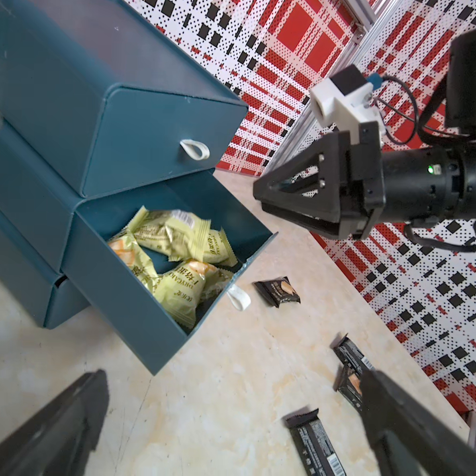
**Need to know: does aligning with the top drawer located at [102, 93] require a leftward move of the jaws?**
Yes

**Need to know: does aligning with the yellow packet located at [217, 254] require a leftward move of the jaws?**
Yes

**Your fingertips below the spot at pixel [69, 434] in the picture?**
No

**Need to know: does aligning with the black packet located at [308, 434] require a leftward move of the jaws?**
No

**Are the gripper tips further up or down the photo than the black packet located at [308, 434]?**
Up

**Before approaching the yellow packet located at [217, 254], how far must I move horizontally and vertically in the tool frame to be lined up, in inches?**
Left: 0.6 inches, down: 2.9 inches

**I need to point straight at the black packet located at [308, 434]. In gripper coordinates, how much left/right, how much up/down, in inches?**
Right: 3.5 inches, down: 9.7 inches

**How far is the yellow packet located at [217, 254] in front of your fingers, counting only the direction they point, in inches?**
Around 8.1 inches

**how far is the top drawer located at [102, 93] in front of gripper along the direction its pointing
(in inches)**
Around 3.6 inches

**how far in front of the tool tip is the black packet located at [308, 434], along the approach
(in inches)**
Around 4.6 inches

